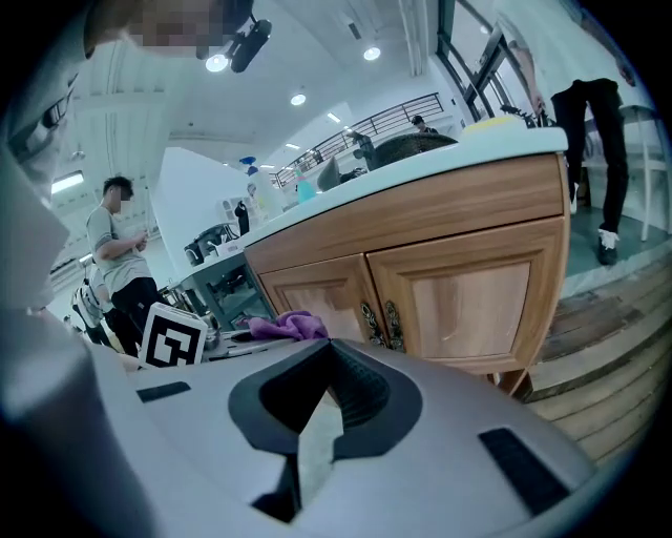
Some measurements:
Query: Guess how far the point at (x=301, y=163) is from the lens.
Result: 5.72 metres
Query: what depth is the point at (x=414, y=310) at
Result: 0.23 metres
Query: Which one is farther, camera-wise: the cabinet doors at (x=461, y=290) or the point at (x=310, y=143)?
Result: The point at (x=310, y=143)
